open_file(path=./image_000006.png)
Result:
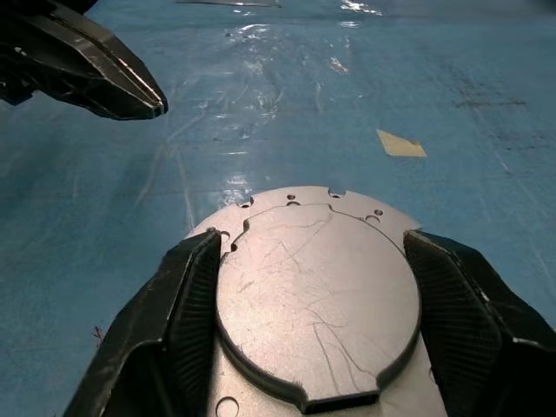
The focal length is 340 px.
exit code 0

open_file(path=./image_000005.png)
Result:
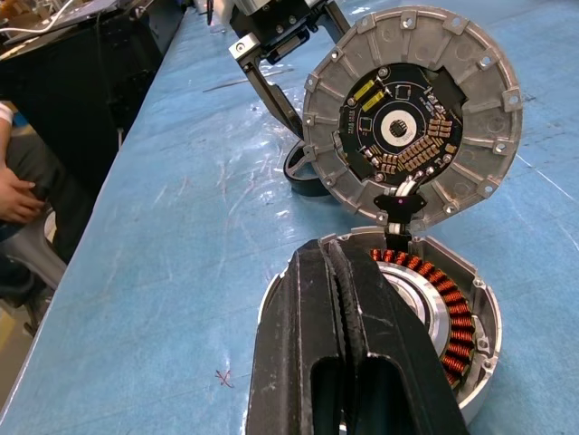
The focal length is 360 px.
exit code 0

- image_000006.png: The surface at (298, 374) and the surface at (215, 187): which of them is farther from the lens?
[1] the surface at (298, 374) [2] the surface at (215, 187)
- 2
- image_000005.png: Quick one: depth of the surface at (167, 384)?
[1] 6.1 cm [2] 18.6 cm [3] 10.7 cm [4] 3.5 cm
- 2
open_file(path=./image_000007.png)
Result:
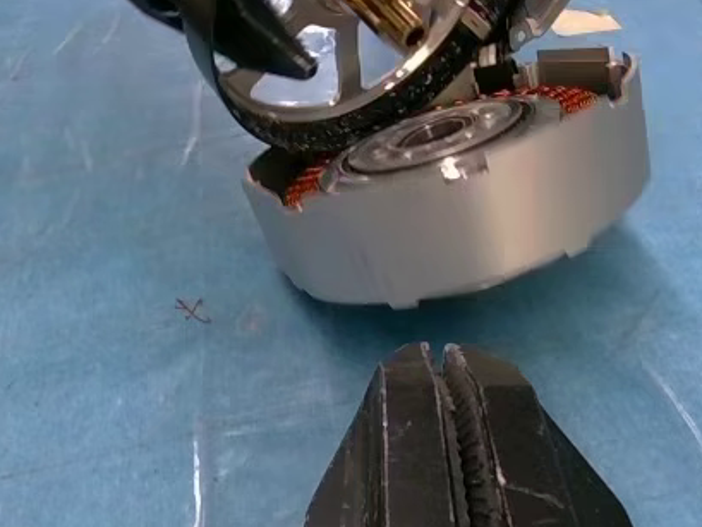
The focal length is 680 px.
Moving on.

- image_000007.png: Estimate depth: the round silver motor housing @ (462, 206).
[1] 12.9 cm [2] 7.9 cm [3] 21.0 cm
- 1
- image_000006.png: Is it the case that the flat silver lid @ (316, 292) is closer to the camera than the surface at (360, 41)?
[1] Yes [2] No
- 1
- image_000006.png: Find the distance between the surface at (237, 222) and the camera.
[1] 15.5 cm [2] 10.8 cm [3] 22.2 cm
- 2
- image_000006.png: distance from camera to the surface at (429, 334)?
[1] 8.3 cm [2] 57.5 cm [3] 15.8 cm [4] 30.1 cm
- 1
